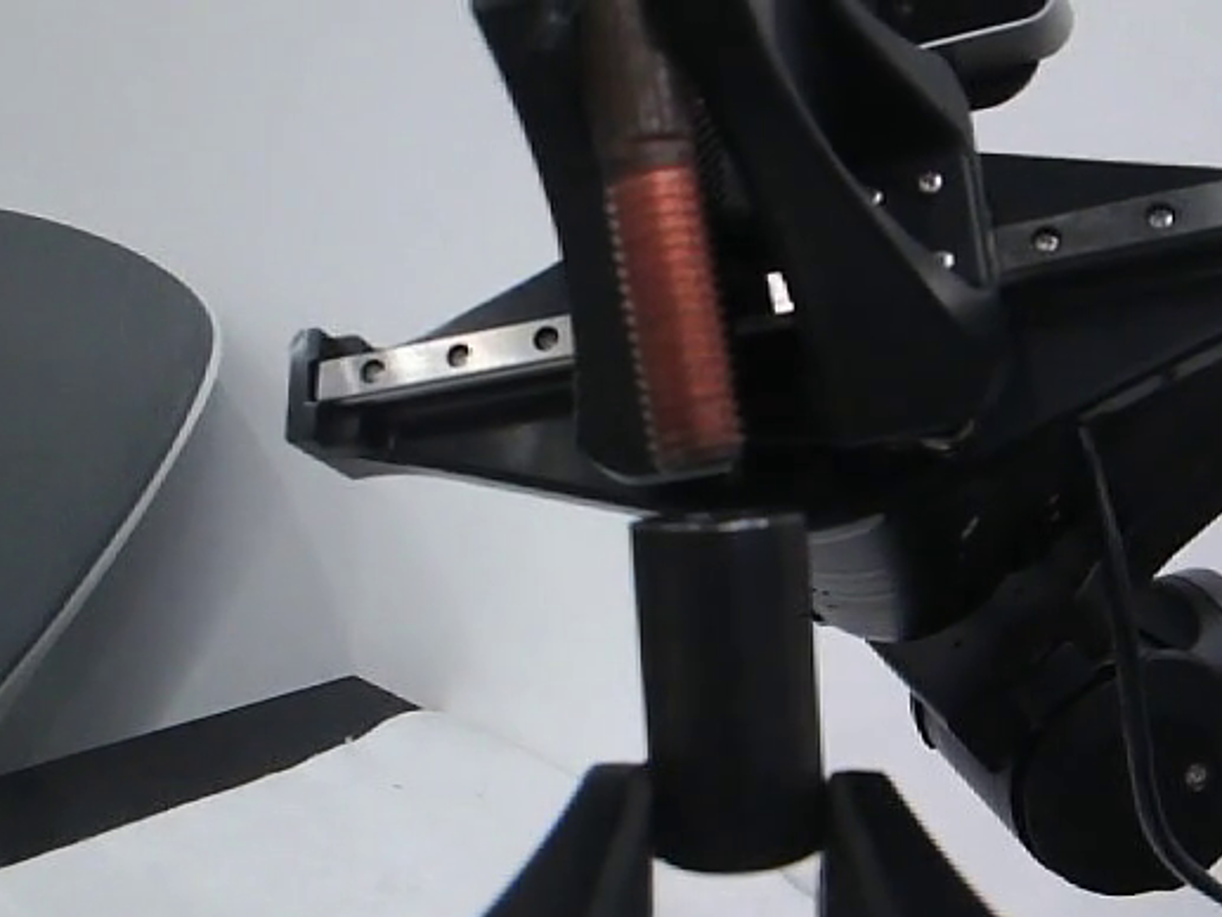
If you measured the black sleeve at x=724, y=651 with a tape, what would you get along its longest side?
3.3 cm
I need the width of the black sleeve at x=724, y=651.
1.7 cm
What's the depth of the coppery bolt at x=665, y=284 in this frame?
11.5 cm
